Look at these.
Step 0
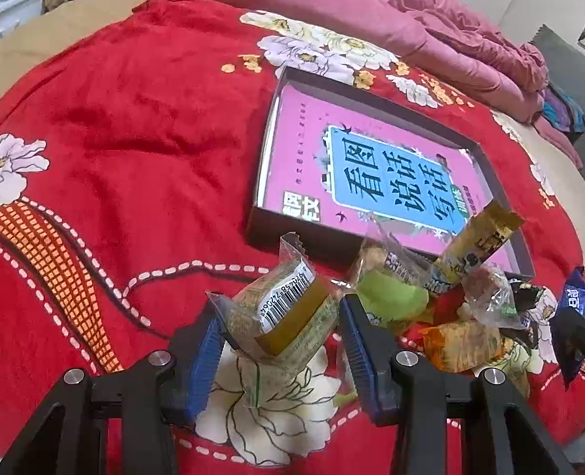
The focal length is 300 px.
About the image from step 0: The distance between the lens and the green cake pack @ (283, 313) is 0.099 meters.
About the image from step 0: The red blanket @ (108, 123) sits 0.218 meters from the camera.
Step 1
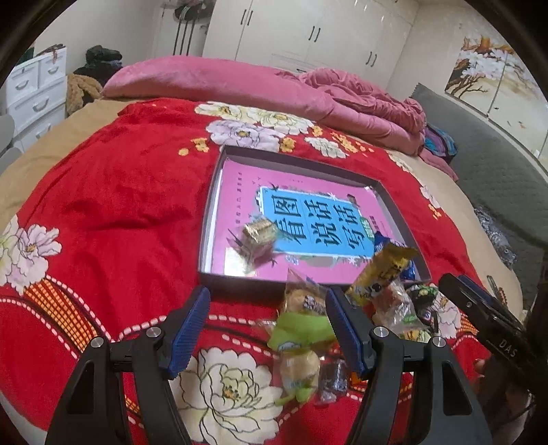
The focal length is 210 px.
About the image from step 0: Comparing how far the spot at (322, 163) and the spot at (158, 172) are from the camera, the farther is the spot at (322, 163).
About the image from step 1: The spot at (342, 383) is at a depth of 0.137 meters.
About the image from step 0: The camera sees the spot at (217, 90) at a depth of 0.286 meters.
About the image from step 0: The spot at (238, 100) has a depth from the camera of 0.287 meters.
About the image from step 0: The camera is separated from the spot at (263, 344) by 0.093 meters.
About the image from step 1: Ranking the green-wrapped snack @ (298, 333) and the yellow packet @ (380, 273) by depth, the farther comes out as the yellow packet.
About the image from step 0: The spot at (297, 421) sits 0.143 meters from the camera.
